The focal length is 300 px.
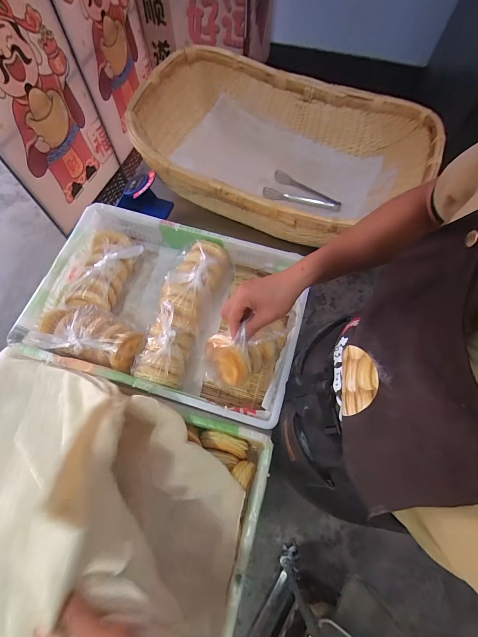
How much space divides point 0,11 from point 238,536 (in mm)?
1565

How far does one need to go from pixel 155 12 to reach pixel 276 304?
74.34 inches

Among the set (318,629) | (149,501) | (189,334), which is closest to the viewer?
(149,501)

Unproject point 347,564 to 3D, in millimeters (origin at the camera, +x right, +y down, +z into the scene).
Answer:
(462, 1044, 1299)

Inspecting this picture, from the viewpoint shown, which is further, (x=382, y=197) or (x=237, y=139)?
(x=237, y=139)

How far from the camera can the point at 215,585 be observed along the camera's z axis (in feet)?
1.712

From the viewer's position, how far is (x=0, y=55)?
0.958 meters

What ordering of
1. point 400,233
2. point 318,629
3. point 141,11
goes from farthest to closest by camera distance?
point 141,11
point 318,629
point 400,233

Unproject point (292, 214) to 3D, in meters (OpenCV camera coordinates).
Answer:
(0.124, -0.243, 0.713)

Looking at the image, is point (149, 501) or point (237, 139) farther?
point (237, 139)

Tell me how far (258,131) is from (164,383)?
2.895ft

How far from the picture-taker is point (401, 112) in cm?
84.4

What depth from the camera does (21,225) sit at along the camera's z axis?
2.013 metres

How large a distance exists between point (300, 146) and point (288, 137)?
0.050 meters

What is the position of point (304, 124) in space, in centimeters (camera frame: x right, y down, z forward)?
(21.3, -63.3, 99.2)

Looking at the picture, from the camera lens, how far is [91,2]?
1.215m

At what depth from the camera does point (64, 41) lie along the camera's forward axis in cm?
113.2

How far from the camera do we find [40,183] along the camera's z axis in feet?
4.111

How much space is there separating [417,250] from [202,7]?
168.3 centimetres

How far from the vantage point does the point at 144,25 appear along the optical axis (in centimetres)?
146.7

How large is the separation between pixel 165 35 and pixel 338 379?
202.4 cm

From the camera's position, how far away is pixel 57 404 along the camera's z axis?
588 mm

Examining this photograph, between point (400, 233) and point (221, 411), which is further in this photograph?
point (221, 411)
